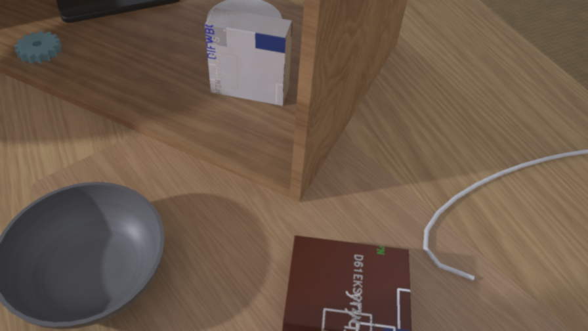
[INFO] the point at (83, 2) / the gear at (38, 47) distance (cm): 9.3
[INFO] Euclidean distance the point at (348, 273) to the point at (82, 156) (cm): 27.6
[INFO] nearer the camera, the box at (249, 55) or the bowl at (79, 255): bowl
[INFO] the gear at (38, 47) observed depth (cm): 55.6
